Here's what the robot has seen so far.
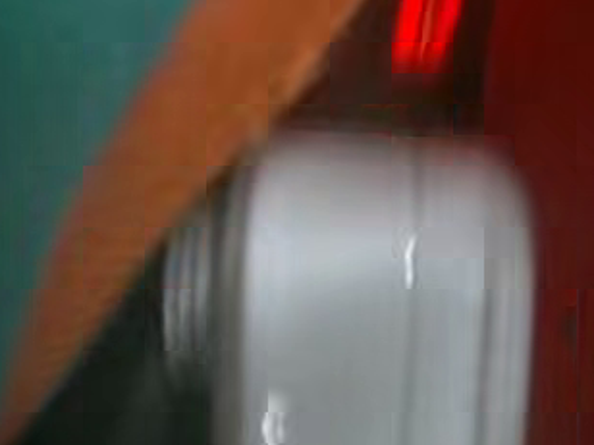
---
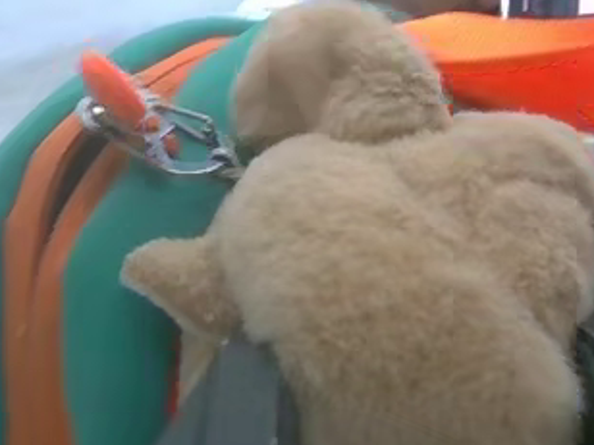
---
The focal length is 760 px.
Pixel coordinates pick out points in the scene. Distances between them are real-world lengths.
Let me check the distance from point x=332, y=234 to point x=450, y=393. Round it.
2cm.
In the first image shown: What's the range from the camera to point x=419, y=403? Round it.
8cm.
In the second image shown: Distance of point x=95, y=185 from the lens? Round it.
12cm.
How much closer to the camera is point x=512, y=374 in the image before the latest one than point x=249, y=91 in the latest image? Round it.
3cm.
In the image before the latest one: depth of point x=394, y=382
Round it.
8cm.
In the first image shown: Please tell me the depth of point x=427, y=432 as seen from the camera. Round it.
8cm.
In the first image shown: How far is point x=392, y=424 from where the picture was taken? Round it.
8cm.
